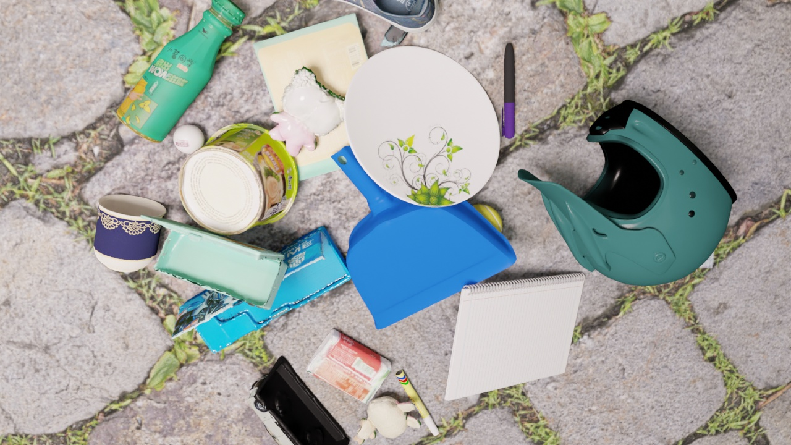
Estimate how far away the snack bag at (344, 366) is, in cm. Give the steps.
Opposite edges: (318, 348), (381, 384)
True size ≈ 11.5 cm
Size in the image = sqrt((381 - 318)^2 + (384 - 348)^2) = 73 px
Focal length ≈ 570 px
Depth = focal length * true size / size in the image = 570 * 11.5 / 73 = 89.8 cm
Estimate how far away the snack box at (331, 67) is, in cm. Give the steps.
Opposite edges: (297, 30), (339, 169)
True size ≈ 20.0 cm
Size in the image = sqrt((339 - 297)^2 + (169 - 30)^2) = 145 px
Depth = focal length * true size / size in the image = 570 * 20.0 / 145 = 78.6 cm
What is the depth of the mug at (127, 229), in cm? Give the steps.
Opposite edges: (128, 194), (128, 272)
True size ≈ 10.9 cm
Size in the image = 272 - 194 = 78 px
Depth = focal length * true size / size in the image = 570 * 10.9 / 78 = 79.7 cm
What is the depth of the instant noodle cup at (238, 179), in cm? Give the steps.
Opposite edges: (179, 178), (299, 178)
True size ≈ 16.0 cm
Size in the image = 299 - 179 = 120 px
Depth = focal length * true size / size in the image = 570 * 16.0 / 120 = 76.0 cm
